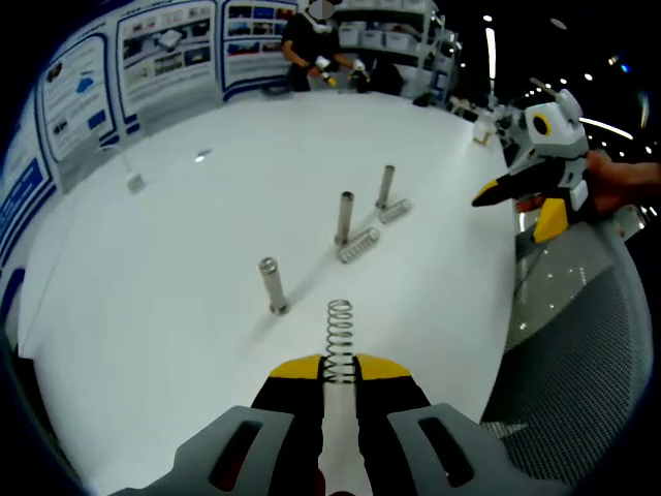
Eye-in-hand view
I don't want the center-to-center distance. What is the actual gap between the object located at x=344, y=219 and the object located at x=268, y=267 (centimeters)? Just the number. 8.2
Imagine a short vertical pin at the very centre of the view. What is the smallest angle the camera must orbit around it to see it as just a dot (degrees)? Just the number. 43
